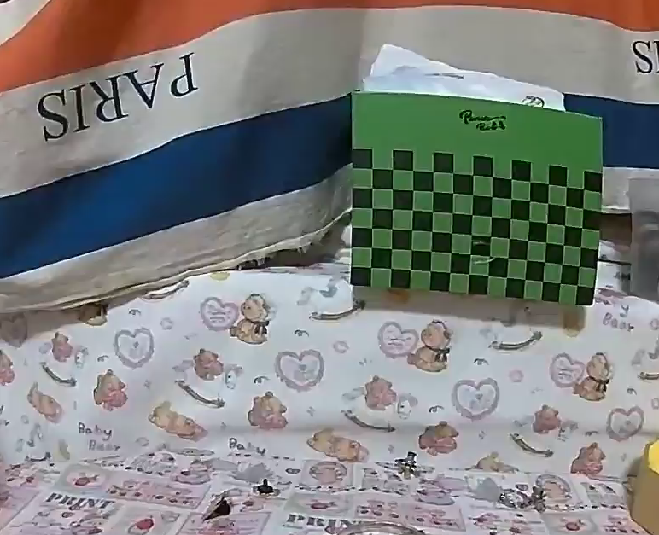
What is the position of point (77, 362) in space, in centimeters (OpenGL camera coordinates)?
(-20.9, -7.3, -39.4)

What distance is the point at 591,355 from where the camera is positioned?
1.184 feet

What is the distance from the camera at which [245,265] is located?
1.346ft

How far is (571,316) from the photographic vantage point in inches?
14.23

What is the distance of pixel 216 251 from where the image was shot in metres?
0.39

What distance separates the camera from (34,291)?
0.36m

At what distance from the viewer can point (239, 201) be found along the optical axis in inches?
15.25

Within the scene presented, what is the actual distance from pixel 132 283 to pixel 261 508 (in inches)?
7.64

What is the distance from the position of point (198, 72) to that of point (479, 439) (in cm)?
34.3

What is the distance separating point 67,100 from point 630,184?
1.481 ft

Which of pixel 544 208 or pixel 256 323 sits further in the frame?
pixel 256 323

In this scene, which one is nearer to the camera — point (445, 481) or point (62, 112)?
point (62, 112)

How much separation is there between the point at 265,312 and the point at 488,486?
21.0 cm

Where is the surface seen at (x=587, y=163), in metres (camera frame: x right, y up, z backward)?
(0.177, 0.080, -0.327)

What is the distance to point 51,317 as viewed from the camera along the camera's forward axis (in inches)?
15.69

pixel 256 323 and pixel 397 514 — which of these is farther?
pixel 256 323

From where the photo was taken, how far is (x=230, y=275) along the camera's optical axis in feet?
1.28
